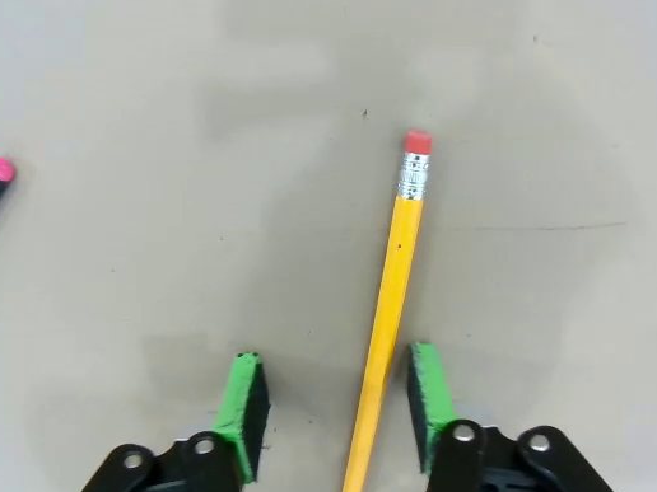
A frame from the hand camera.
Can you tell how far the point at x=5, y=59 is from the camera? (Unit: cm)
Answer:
The point at x=5, y=59 sits about 10.7cm away.
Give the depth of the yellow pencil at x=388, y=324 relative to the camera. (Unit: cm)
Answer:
The yellow pencil at x=388, y=324 sits about 13.5cm away.
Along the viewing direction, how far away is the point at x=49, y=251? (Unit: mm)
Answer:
Somewhere near 131mm.
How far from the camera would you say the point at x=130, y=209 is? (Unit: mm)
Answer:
Maybe 126mm.
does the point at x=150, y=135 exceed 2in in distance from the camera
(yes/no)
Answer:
yes
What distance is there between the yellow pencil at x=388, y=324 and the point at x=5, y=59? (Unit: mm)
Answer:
approx 143mm
